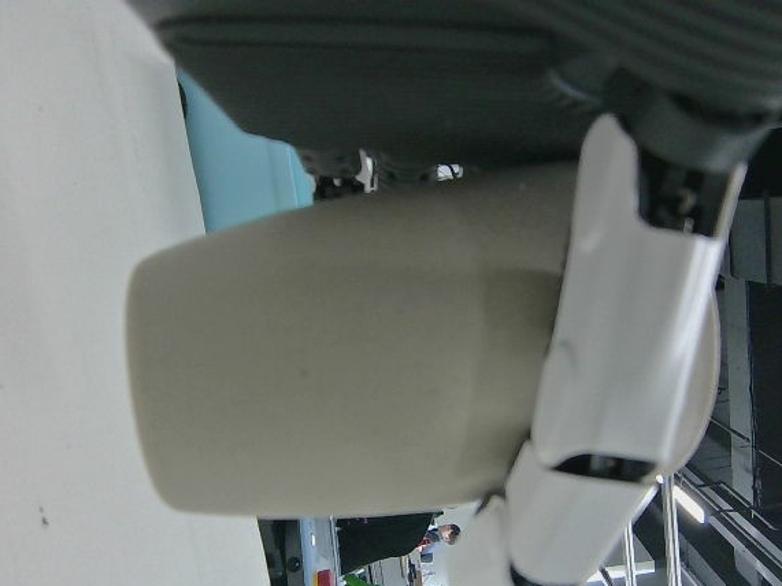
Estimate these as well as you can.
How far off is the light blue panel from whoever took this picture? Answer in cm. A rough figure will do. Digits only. 57
